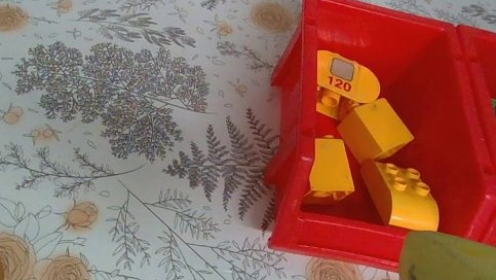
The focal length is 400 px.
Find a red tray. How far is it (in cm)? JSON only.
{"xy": [413, 54], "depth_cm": 32.0}
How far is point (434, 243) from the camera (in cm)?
8.2
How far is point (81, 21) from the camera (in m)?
0.354
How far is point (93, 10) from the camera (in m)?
0.361
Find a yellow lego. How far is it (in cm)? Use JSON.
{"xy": [405, 201], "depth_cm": 25.8}
